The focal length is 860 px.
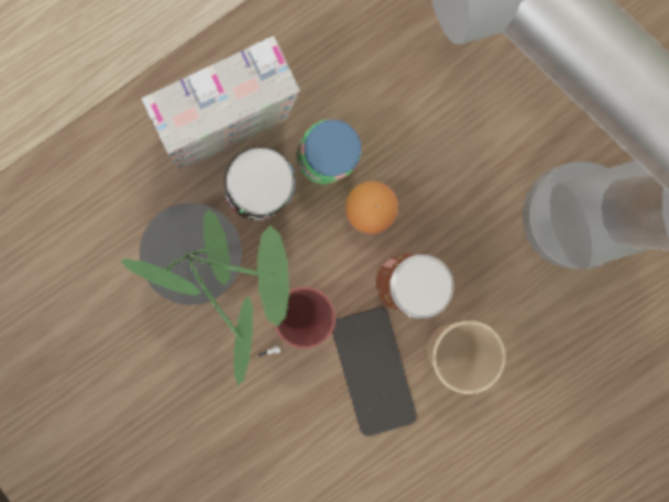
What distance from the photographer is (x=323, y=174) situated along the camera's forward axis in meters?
1.017

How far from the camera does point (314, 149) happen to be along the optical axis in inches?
39.66

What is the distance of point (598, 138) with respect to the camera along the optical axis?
1.153 meters

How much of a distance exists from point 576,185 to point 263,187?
351 millimetres

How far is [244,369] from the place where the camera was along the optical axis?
0.726 metres

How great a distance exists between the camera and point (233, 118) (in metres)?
0.879

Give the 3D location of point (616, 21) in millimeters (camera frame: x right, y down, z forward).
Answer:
(230, -190, 738)

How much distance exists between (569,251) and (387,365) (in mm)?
262

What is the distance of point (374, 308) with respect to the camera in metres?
1.111

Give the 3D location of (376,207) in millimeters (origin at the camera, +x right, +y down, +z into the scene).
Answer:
(49, -52, 1056)

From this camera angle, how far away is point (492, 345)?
1.073 m

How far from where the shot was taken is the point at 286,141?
1101 mm
